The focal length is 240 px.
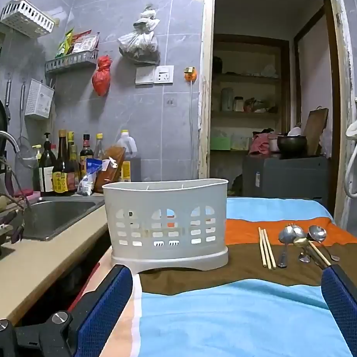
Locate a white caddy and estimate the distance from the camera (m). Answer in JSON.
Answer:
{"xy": [167, 224], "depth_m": 0.328}

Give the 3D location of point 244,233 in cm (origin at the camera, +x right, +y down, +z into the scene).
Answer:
(13.6, 11.4, 47.2)

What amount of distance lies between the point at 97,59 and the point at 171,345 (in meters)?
1.160

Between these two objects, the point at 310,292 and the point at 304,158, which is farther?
the point at 304,158

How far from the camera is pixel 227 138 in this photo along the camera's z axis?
2.172m

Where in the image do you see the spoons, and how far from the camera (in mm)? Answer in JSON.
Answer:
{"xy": [317, 233], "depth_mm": 429}

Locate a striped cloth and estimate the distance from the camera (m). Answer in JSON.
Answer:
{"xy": [243, 334], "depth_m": 0.184}

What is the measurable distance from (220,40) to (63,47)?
5.591ft

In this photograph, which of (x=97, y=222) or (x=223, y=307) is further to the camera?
(x=97, y=222)

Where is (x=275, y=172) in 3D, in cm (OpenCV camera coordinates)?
(58.1, -4.1, 134.9)

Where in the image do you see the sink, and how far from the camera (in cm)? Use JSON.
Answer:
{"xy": [62, 212], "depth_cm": 82.8}

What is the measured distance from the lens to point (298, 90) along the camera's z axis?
191.0cm

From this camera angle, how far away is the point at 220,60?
2184 millimetres

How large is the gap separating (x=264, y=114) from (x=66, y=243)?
221.1 cm

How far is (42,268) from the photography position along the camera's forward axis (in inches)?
13.10

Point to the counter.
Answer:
(9, 280)

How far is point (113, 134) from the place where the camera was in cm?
106.4

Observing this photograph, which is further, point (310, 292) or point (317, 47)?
point (317, 47)

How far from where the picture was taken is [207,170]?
1082 millimetres

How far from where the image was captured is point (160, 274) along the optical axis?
326 mm

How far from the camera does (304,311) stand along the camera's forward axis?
205 mm

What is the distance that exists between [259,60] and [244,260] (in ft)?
7.824
